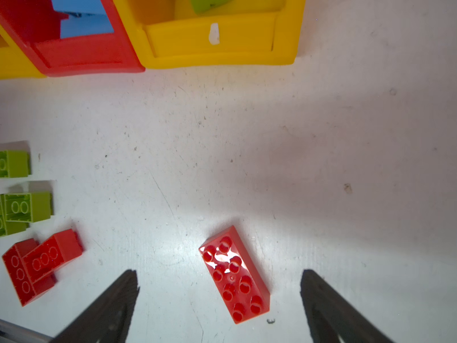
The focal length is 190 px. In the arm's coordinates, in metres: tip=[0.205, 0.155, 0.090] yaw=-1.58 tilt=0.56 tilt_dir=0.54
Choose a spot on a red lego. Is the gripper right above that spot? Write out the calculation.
Red lego: pixel (241, 287)
Where the gripper would land: (244, 231)
Offset right in the image ~ 0.001 m
Offset up in the image ~ -0.036 m
Image right, in the arm's axes = (cos(yaw), sin(yaw)) = (cos(-1.58), sin(-1.58)) = (-0.009, -1.000)
Image up, in the arm's axes = (-sin(yaw), cos(yaw)) = (1.000, -0.009)
Move = offset right * image right + offset up * image up = 0.001 * (-0.009, -1.000) + (-0.036) * (1.000, -0.009) = (-0.036, -0.001) m
Target = tip + move = (0.205, 0.155) + (-0.036, -0.001) = (0.169, 0.154) m
Length of the move = sqrt((-0.036)**2 + (-0.001)**2) = 0.036 m
Lined up (within 0.02 m)? 0.036 >= 0.02, so no
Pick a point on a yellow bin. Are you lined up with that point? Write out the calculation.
Yellow bin: pixel (247, 31)
Where the gripper would land: (244, 231)
Offset right in the image ~ 0.011 m
Offset up in the image ~ 0.135 m
Image right, in the arm's axes = (cos(yaw), sin(yaw)) = (cos(-1.58), sin(-1.58)) = (-0.009, -1.000)
Image up, in the arm's axes = (-sin(yaw), cos(yaw)) = (1.000, -0.009)
Move = offset right * image right + offset up * image up = 0.011 * (-0.009, -1.000) + 0.135 * (1.000, -0.009) = (0.135, -0.012) m
Target = tip + move = (0.205, 0.155) + (0.135, -0.012) = (0.340, 0.143) m
Length of the move = sqrt(0.135**2 + (-0.012)**2) = 0.136 m
Lined up (within 0.02 m)? 0.136 >= 0.02, so no
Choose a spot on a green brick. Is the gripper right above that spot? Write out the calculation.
Green brick: pixel (7, 163)
Where the gripper would land: (244, 231)
Offset right in the image ~ -0.278 m
Offset up in the image ~ 0.059 m
Image right, in the arm's axes = (cos(yaw), sin(yaw)) = (cos(-1.58), sin(-1.58)) = (-0.009, -1.000)
Image up, in the arm's axes = (-sin(yaw), cos(yaw)) = (1.000, -0.009)
Move = offset right * image right + offset up * image up = -0.278 * (-0.009, -1.000) + 0.059 * (1.000, -0.009) = (0.062, 0.277) m
Target = tip + move = (0.205, 0.155) + (0.062, 0.277) = (0.267, 0.432) m
Length of the move = sqrt(0.062**2 + 0.277**2) = 0.284 m
Lined up (within 0.02 m)? 0.284 >= 0.02, so no
